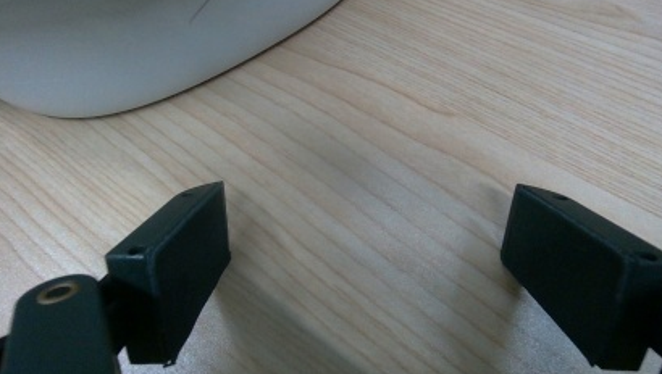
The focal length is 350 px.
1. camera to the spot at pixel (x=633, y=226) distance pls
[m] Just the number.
0.10
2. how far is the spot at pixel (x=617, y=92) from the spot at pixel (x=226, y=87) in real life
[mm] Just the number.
145
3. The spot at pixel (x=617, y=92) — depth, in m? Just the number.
0.13
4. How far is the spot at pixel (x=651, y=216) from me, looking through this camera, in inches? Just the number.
4
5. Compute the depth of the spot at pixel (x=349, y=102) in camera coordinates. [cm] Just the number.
13
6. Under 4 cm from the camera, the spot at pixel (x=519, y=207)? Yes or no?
no
